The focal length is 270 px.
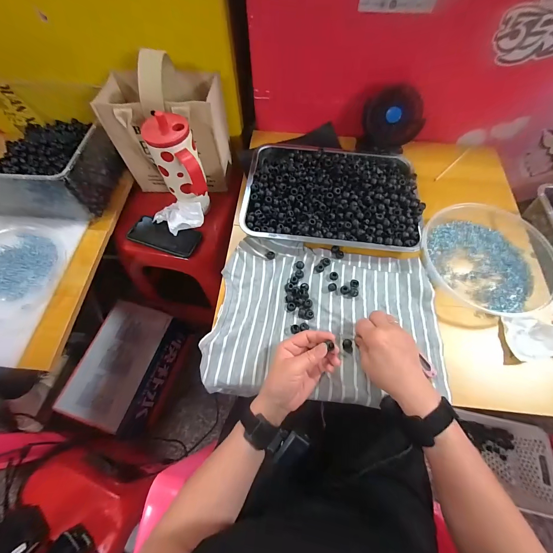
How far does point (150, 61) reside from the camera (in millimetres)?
483

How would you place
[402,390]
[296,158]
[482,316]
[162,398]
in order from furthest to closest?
[162,398]
[296,158]
[482,316]
[402,390]

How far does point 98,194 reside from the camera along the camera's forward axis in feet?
1.99

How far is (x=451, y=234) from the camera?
1.743 feet

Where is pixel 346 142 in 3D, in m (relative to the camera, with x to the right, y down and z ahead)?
(0.169, -0.326, 0.660)

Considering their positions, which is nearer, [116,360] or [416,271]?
[416,271]

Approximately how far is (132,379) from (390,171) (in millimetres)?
827

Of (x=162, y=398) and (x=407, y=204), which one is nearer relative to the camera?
(x=407, y=204)

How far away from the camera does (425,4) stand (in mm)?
445

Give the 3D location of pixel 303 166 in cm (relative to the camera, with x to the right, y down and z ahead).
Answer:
(5.4, -22.5, 55.3)

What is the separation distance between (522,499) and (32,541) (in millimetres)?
1169

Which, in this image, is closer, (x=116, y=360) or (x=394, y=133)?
(x=394, y=133)

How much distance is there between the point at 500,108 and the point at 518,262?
348mm

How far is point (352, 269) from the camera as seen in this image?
507 millimetres

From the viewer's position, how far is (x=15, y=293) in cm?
52.1

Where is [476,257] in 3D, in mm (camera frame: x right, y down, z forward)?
(376, -36, 509)

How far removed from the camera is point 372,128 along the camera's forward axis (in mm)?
582

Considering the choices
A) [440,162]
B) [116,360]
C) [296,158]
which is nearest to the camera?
[296,158]

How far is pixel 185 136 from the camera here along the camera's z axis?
0.50 m

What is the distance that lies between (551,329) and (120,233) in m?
0.87

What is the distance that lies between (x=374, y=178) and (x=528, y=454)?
3.031 feet

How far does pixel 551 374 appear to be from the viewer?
440 mm

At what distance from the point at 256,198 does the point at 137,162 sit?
0.31 metres
